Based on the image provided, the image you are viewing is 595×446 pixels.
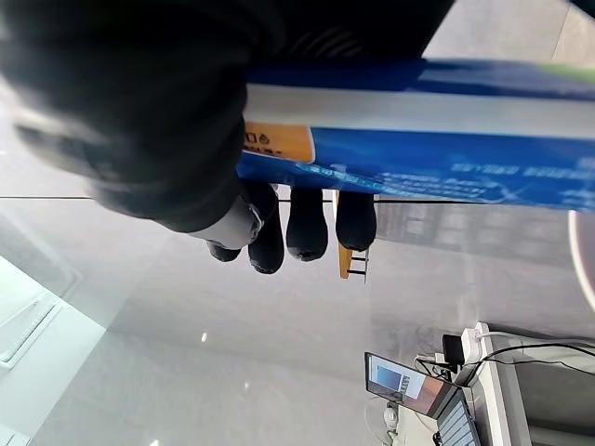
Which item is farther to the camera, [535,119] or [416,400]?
[416,400]

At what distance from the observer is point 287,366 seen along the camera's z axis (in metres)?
1.576

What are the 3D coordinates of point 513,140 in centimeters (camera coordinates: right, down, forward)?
(5.0, -2.1, 6.5)

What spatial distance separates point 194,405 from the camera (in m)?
1.511

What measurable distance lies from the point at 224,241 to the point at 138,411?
1846 millimetres

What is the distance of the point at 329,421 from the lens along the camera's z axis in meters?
1.379

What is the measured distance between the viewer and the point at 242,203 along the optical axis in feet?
0.323

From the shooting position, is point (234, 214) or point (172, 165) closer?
point (172, 165)

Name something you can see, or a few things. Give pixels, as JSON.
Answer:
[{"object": "tube", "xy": [418, 140]}]

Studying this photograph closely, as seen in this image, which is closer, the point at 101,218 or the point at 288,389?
the point at 101,218

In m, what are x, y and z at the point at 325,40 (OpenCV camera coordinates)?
(0.010, -0.046, 0.069)

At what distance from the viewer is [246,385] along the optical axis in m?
1.539

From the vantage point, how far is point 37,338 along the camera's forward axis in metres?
1.851

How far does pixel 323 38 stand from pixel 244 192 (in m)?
0.055

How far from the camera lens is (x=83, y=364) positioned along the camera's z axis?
171.9 cm

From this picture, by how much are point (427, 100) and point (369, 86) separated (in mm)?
13

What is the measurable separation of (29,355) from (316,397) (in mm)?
1751

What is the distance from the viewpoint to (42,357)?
5.819 ft
